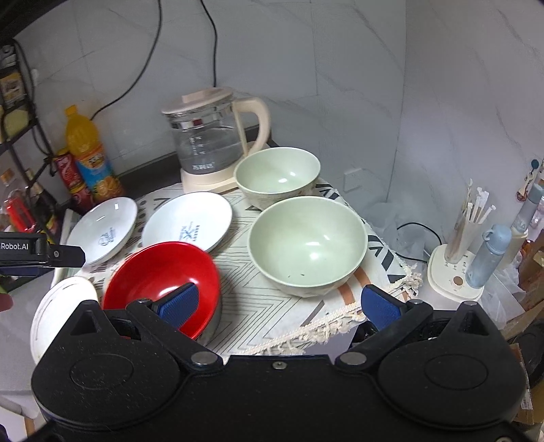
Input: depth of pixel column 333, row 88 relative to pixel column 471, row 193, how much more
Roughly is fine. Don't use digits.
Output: Seven inches
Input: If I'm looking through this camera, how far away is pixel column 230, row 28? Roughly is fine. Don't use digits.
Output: Eighteen inches
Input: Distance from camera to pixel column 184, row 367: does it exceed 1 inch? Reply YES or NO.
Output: YES
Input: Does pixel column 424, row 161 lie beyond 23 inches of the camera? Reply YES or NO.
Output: YES
